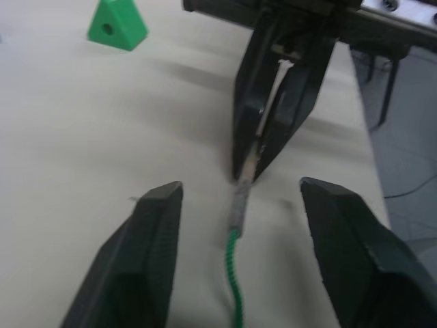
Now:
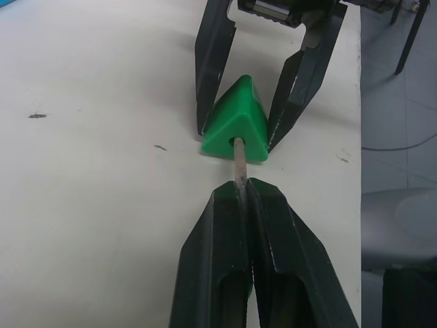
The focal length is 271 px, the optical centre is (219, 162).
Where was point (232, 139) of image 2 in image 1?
moved
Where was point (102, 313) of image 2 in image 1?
out of view
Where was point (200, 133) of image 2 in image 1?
moved
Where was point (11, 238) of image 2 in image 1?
out of view
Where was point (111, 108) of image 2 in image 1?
[87, 149]
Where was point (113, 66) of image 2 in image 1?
[94, 105]
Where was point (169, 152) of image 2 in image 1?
moved
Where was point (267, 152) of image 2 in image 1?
moved
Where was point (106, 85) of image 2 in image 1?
[83, 124]
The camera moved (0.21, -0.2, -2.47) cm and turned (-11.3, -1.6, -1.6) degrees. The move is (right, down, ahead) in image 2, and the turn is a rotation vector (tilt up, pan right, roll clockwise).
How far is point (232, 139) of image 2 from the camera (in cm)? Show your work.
Match in image 1: it moved, so can't triangulate
Estimated depth ≈ 12.5 cm
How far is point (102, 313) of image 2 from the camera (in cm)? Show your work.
Match in image 1: out of view, so can't triangulate
Estimated depth ≈ 9.3 cm
